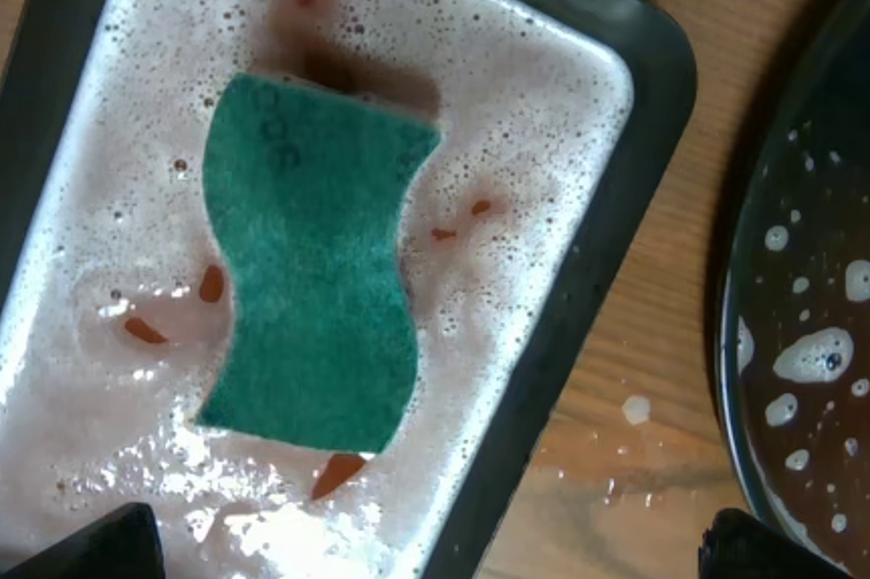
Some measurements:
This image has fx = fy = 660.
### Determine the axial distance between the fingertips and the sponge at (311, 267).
Around 0.120 m forward.

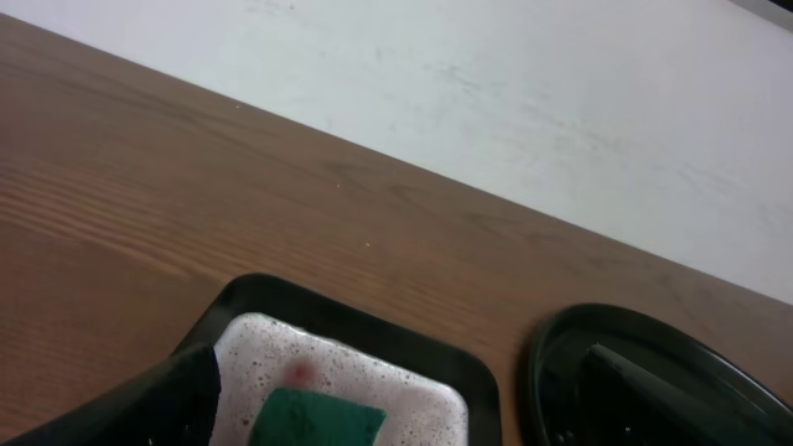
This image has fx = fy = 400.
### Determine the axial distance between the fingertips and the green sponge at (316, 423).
Around 0.071 m forward.

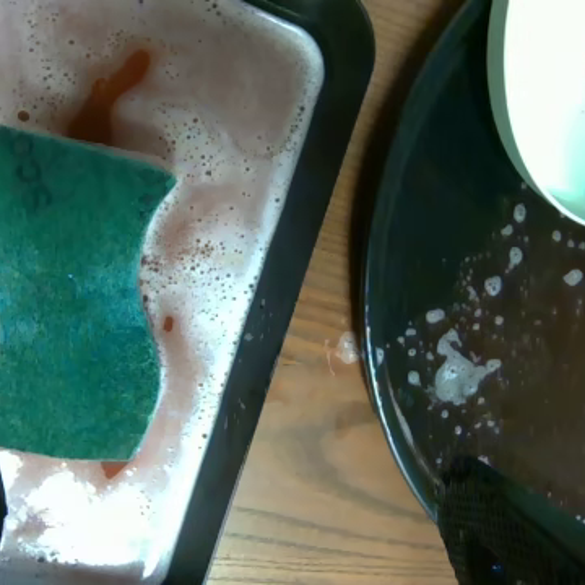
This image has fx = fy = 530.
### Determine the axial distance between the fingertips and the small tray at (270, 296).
Around 0.134 m forward.

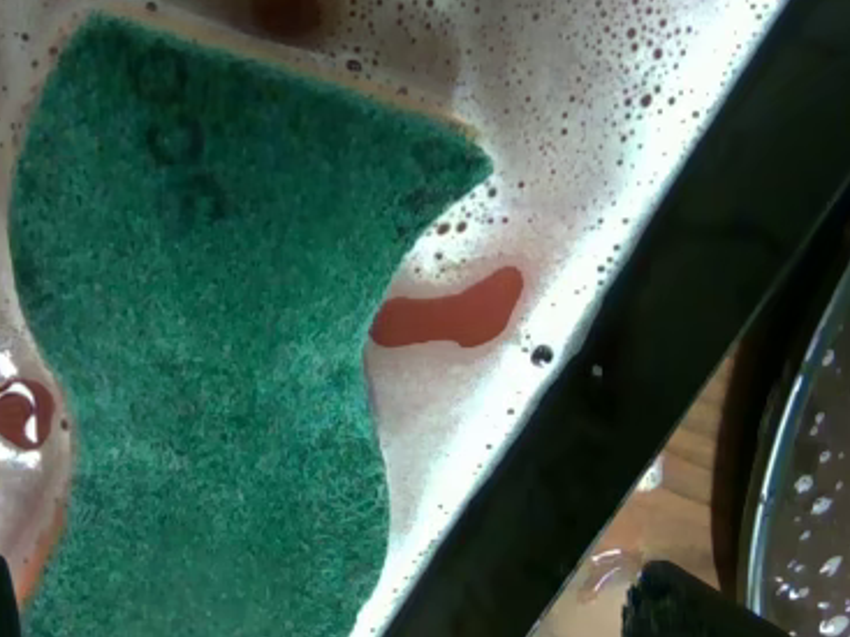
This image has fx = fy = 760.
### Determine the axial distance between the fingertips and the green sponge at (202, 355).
Around 0.037 m forward.

